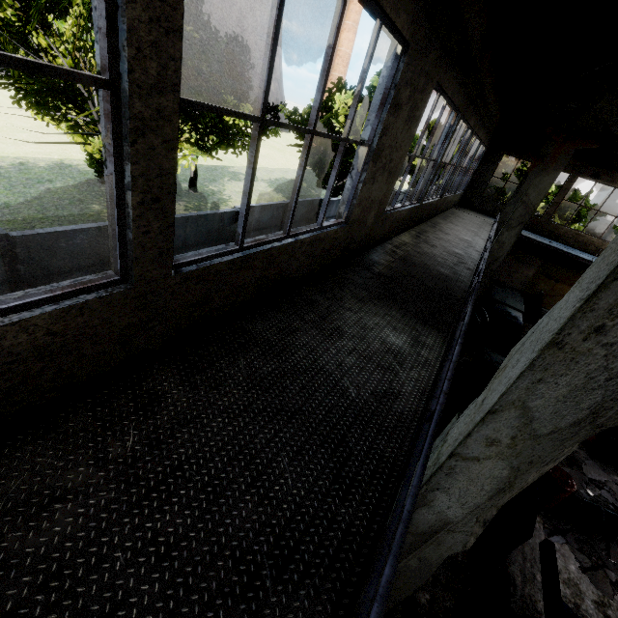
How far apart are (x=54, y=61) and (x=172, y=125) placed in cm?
1401

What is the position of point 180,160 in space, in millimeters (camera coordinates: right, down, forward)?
(-5098, -5861, 12219)

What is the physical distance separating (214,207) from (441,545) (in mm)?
21753

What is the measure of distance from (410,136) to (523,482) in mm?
6341

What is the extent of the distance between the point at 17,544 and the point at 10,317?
1.29 meters

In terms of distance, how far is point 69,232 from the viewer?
612 centimetres

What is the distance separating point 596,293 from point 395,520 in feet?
5.66

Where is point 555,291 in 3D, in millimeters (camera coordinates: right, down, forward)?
(15956, -1155, 19984)

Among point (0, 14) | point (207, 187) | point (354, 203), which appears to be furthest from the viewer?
point (207, 187)

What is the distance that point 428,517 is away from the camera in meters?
2.18

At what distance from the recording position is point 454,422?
2.24 m

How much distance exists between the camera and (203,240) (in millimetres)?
9312

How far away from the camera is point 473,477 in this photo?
1.89m

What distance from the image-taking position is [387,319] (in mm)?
5059

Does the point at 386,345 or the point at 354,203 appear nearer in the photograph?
the point at 386,345

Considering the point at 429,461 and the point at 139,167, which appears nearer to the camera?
the point at 139,167

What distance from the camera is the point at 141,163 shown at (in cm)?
203

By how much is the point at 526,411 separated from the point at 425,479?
0.90 meters

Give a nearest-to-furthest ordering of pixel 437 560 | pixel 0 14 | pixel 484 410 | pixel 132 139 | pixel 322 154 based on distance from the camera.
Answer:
pixel 484 410 < pixel 132 139 < pixel 437 560 < pixel 0 14 < pixel 322 154

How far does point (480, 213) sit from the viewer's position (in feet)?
66.2

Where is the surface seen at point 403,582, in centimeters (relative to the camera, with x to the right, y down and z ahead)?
(78, 226, 255)

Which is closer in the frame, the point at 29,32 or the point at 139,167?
the point at 139,167

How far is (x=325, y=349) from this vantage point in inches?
156
